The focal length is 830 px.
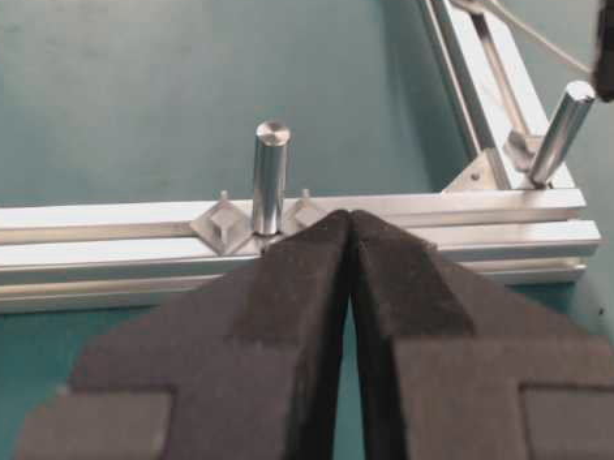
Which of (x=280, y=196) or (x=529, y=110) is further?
(x=529, y=110)

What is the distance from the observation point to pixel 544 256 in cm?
35.0

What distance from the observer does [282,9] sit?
0.469 metres

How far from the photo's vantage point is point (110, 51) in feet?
1.417

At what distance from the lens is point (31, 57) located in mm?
423

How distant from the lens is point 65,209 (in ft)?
1.076

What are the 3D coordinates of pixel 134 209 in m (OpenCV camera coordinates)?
(-0.068, -0.008, 0.330)

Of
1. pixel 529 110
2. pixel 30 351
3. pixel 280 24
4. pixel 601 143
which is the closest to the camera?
pixel 30 351

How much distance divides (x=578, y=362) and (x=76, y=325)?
273 mm

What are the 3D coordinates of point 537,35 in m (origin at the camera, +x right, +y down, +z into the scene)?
(0.133, -0.112, 0.471)

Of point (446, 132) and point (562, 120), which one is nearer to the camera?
point (562, 120)

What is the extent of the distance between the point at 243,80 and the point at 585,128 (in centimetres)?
18.1

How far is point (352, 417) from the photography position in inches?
12.09

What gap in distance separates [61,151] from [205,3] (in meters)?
0.136

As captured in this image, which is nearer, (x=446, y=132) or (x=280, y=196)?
(x=280, y=196)

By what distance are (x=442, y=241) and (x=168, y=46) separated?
193 millimetres

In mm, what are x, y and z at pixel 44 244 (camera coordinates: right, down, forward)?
(-100, 5, 318)

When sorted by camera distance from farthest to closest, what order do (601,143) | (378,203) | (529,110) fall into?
(601,143) → (529,110) → (378,203)

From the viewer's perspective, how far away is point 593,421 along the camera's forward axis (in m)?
0.074

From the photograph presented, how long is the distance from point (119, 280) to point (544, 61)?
10.77 inches

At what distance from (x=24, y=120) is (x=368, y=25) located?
0.196 metres

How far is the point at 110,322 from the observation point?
32.7 cm

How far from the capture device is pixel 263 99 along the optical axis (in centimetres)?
41.9
